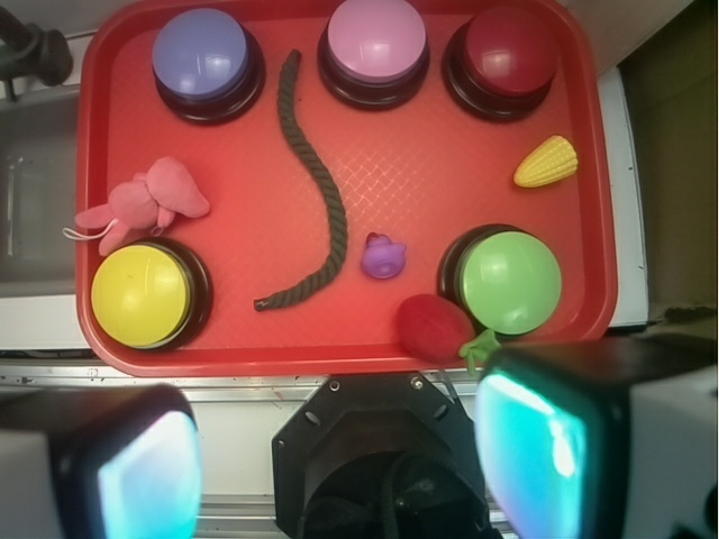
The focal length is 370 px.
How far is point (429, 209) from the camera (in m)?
0.29
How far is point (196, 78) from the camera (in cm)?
27.1
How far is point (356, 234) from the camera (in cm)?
29.4
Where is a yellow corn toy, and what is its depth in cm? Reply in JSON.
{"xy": [547, 163], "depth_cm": 27.5}
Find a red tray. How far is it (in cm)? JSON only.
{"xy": [427, 181], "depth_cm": 29.4}
